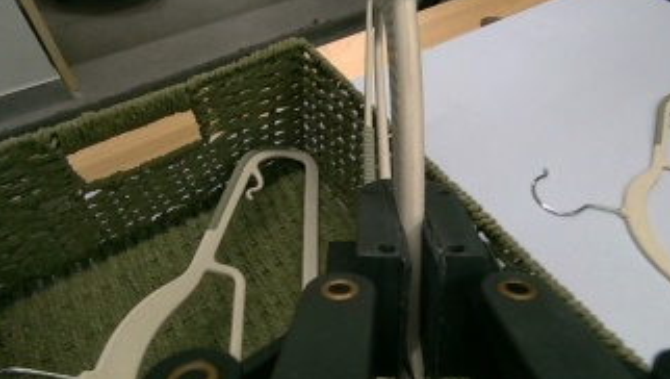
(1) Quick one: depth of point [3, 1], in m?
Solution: 1.127 meters
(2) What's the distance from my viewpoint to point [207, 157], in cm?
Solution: 34.6 centimeters
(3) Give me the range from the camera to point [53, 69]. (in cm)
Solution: 130.5 centimeters
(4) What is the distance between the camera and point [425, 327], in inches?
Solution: 3.3 inches
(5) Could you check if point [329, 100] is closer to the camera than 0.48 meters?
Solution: yep
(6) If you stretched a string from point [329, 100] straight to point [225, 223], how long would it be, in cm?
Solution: 11.2 centimeters
